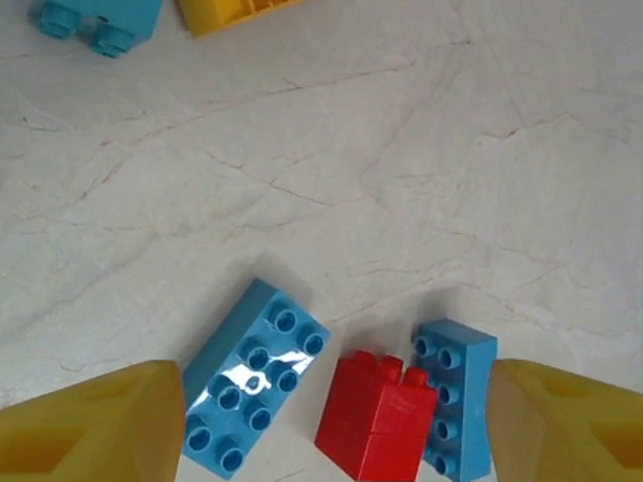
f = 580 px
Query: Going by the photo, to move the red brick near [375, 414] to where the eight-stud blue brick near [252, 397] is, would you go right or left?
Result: left
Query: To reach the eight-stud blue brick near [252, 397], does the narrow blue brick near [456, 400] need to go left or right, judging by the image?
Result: left
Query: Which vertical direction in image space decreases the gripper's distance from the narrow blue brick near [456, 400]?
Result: down
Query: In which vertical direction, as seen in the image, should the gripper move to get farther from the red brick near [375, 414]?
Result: up
